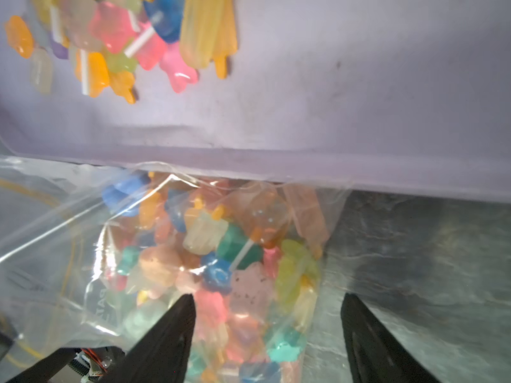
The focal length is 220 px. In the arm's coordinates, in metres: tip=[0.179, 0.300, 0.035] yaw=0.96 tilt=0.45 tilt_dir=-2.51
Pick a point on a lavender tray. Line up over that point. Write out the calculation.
Lavender tray: pixel (322, 116)
Spot straight below the gripper: (271, 300)
Gap right in the picture ≈ 0.014 m
Gap up in the picture ≈ 0.076 m
Picture right, in the arm's axes = (cos(yaw), sin(yaw)) = (cos(0.96), sin(0.96)) = (0.574, 0.819)
Picture up, in the arm's axes = (-sin(yaw), cos(yaw)) = (-0.819, 0.574)
Move = gap right * picture right + gap up * picture up = 0.014 * (0.574, 0.819) + 0.076 * (-0.819, 0.574) = (-0.054, 0.055) m
Target = tip + move = (0.179, 0.300) + (-0.054, 0.055) = (0.125, 0.355) m
Distance to move = sqrt((-0.054)^2 + 0.055^2) = 0.077 m
Lined up before the move (within 0.02 m)? 0.077 >= 0.02, so no
